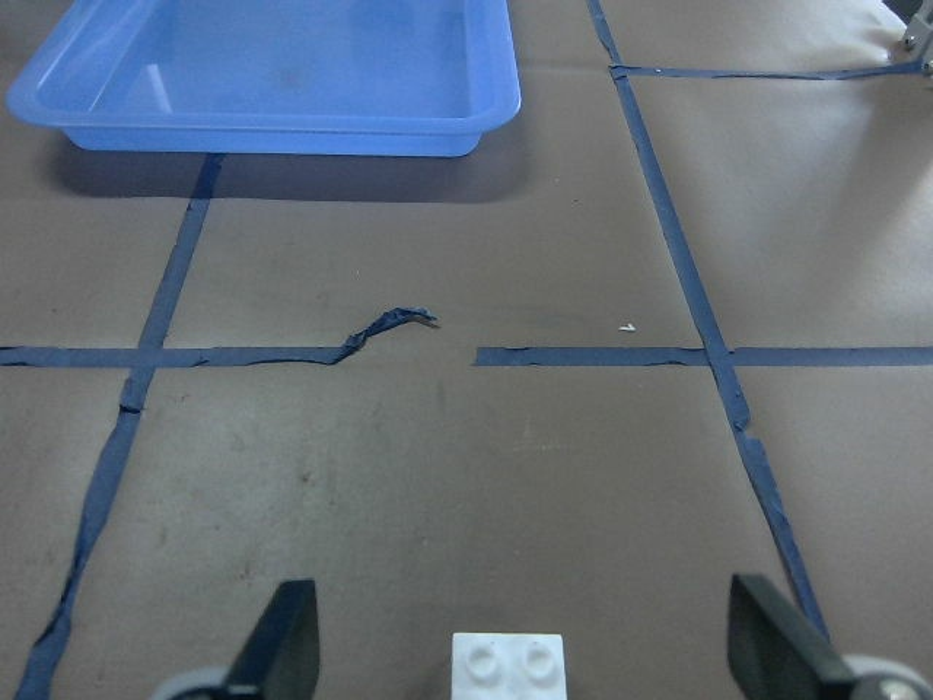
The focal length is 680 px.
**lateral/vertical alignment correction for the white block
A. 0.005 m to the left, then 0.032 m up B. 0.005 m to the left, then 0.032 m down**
B

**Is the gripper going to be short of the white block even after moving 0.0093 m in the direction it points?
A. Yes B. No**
A

